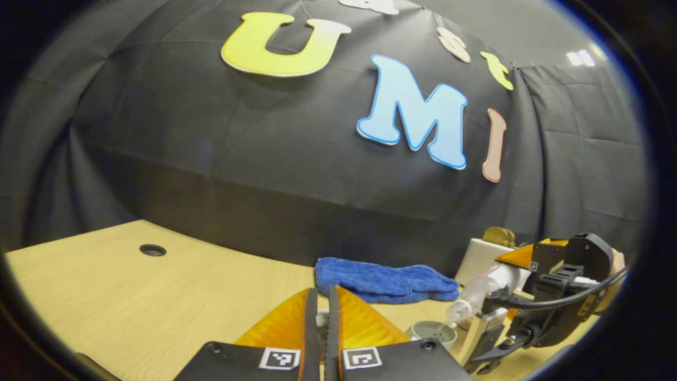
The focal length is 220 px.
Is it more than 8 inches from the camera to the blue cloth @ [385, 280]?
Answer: Yes
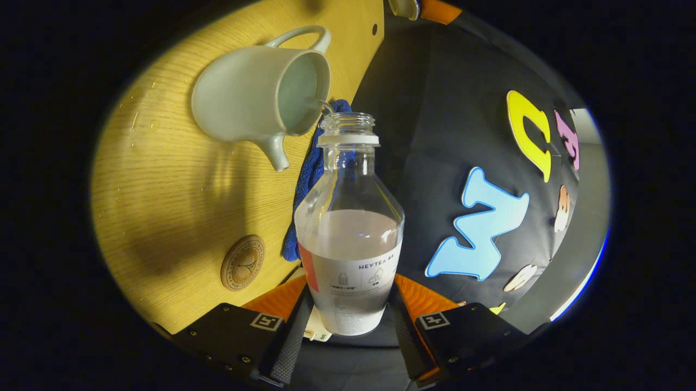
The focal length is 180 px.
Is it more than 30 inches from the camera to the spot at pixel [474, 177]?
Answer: No
